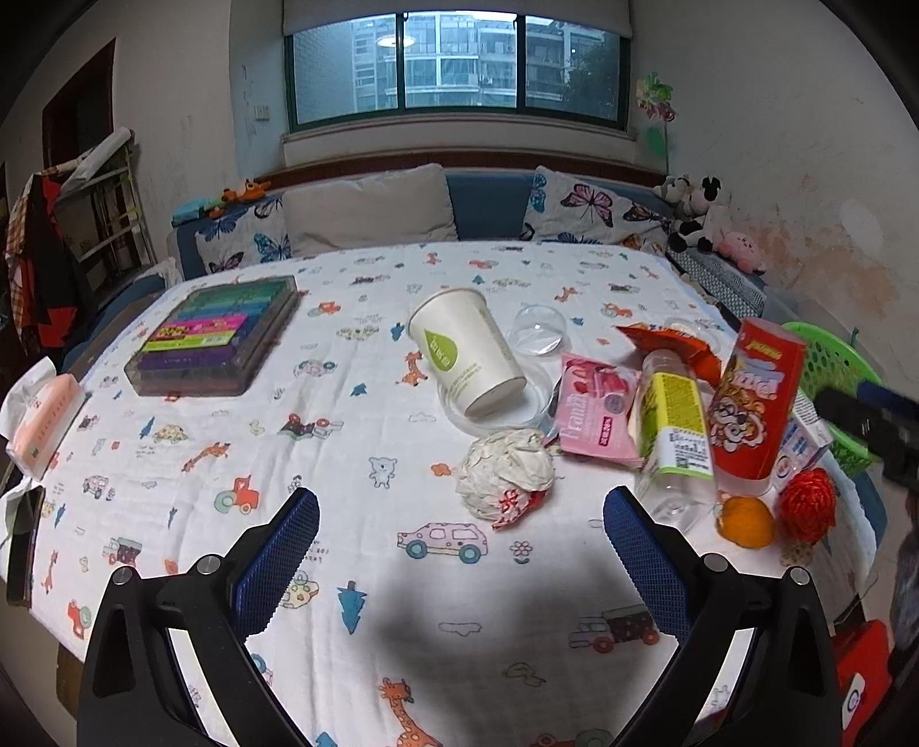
**If the image is rotated 180 degrees, which side of the tipped paper cup does the red snack canister end up on: left or right?**
left

**Suppose the planner flips the frame vertically. Which side, left or right, holds the red snack canister?**
right

**Turn the image a quarter turn anticlockwise: which of the tipped paper cup or the orange peel is then nearer the left-hand edge?**
the tipped paper cup

**To drag the orange peel away from the crumpled paper ball, should I pull it leftward in the picture?**
no

**Listing the tipped paper cup and the orange peel by position from left to right, someone accidentally reversed the order. Which ended up first, the orange peel or the tipped paper cup?**
the orange peel

